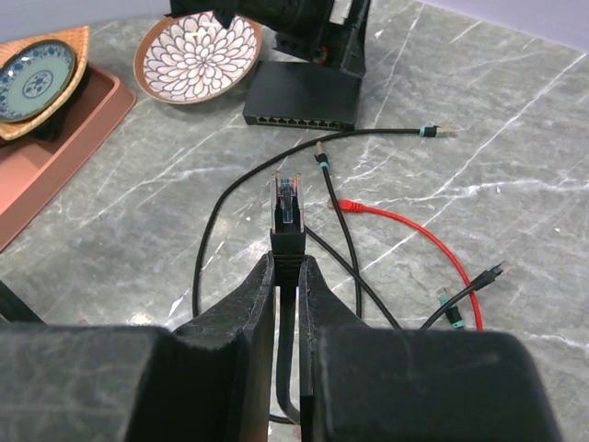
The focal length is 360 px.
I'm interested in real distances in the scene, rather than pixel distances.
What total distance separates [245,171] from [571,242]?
15.98 inches

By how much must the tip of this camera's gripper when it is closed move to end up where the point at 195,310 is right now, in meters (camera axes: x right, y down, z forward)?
(-0.122, 0.091, 0.285)

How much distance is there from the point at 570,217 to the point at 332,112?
12.34 inches

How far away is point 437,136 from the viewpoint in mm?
480

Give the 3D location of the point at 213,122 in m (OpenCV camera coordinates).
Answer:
(-0.131, -0.144, 0.543)

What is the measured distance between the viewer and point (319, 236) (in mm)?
451

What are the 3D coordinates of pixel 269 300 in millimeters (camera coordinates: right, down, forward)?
(-8, 21, 95)

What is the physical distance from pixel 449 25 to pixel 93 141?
57.3 cm

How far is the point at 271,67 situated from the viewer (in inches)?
21.11

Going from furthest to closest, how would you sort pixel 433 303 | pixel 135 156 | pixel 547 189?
pixel 135 156 → pixel 547 189 → pixel 433 303

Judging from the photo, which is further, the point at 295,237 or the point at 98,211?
the point at 98,211

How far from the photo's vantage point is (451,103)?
0.497 metres

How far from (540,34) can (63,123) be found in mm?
727

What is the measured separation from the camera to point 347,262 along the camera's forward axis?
1.420ft

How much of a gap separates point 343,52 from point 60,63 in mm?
433

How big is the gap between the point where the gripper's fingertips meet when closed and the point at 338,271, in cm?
29.0

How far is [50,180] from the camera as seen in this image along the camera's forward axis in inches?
20.44

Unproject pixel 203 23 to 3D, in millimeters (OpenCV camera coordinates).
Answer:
(-163, -326, 600)

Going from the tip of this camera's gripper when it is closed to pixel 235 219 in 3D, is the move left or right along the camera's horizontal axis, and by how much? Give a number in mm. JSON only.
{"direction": "left", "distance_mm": 82}

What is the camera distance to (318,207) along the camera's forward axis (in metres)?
0.466

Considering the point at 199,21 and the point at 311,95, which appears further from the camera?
the point at 199,21

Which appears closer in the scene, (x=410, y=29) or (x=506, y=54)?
(x=506, y=54)

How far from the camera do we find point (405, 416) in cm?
2.9

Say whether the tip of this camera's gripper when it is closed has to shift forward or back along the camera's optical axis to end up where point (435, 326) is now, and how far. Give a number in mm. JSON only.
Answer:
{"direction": "forward", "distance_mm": 243}

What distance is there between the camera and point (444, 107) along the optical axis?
49.7 centimetres

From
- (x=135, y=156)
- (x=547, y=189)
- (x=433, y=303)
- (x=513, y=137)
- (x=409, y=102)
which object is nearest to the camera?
(x=433, y=303)

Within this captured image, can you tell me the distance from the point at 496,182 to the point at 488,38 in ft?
0.793
